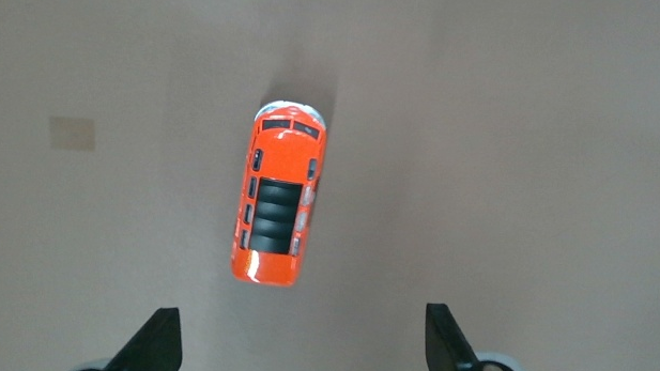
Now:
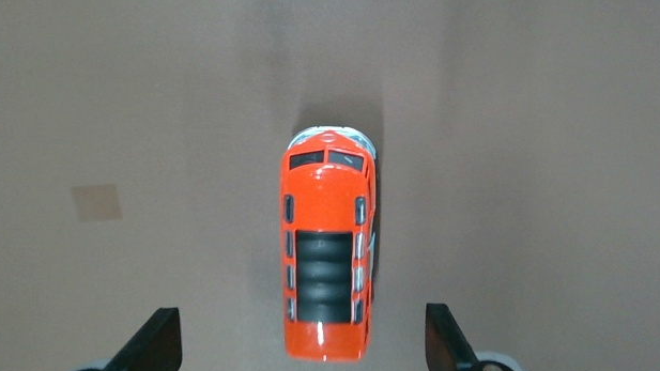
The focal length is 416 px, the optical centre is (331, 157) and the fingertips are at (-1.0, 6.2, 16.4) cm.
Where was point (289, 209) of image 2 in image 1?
[257, 160]
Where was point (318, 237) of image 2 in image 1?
[275, 185]
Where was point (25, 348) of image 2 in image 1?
out of view
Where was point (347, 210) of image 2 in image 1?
[301, 167]
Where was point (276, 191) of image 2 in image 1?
[244, 146]
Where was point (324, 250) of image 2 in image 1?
[278, 195]
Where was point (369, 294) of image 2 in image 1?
[306, 233]
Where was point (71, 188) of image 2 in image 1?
[49, 117]
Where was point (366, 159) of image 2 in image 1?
[321, 132]
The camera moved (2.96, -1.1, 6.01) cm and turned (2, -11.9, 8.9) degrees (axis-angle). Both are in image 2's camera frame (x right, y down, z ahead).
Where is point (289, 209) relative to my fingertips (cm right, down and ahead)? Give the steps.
Match in image 1: (257, 160)
Lens distortion: small
With the camera's turn undone = (257, 160) rotated by (-2, 11.9, -8.9) degrees = (346, 179)
Parallax in x = 346 − 289 = 57 px
Pixels from centre = 346 − 331 = 15 px
Depth = (focal length × move right − pixels from centre × move ahead) ÷ parallax = (416 × 2.96 − 15 × 6.01) ÷ 57 = (1231.36 − 90.15) ÷ 57 = 1141.21 ÷ 57 = 20.0 cm
Right of the camera = (x − centre x) × depth ÷ focal length = (289 − 331) × 20.0 ÷ 416 = -2.0 cm
Down from the camera = (y − centre y) × depth ÷ focal length = (209 − 157) × 20.0 ÷ 416 = 2.5 cm
Offset = (right, down, depth) − fingertips = (-2.0, 2.5, 20.0) − (-1.0, 6.2, 16.4) = (-1.0, -3.7, 3.6) cm
Is that point where the fingertips would close? no
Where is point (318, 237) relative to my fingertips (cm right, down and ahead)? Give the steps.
Match in image 1: (275, 185)
Lens distortion: small
With the camera's turn undone = (275, 185) rotated by (-2, 11.9, -8.9) degrees = (368, 201)
Parallax in x = 368 − 318 = 50 px
Pixels from centre = 368 − 331 = 37 px
Depth = (focal length × move right − pixels from centre × move ahead) ÷ parallax = (416 × 2.96 − 37 × 6.01) ÷ 50 = (1231.36 − 222.37) ÷ 50 = 1008.99 ÷ 50 = 20.2 cm
Right of the camera = (x − centre x) × depth ÷ focal length = (318 − 331) × 20.2 ÷ 416 = -0.6 cm
Down from the camera = (y − centre y) × depth ÷ focal length = (237 − 157) × 20.2 ÷ 416 = 3.9 cm
Offset = (right, down, depth) − fingertips = (-0.6, 3.9, 20.2) − (-1.0, 6.2, 16.4) = (0.4, -2.3, 3.8) cm
Is that point where the fingertips would close? no
